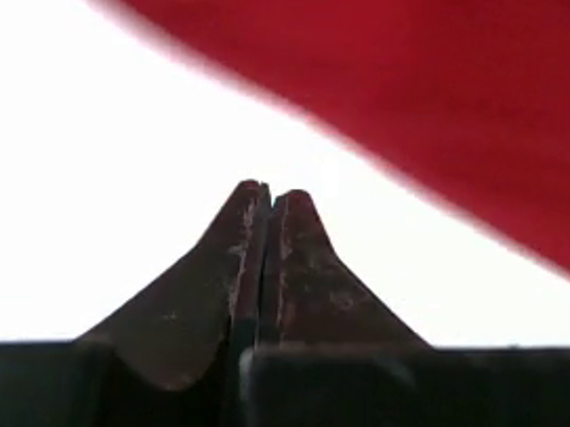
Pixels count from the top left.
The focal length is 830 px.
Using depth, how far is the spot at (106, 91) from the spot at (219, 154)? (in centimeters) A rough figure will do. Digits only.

4

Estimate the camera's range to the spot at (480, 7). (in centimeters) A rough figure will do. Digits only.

24

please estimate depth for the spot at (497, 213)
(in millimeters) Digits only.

260

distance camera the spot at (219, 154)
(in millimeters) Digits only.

275

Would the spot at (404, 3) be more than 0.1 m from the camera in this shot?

yes

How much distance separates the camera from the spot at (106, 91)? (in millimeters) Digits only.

276

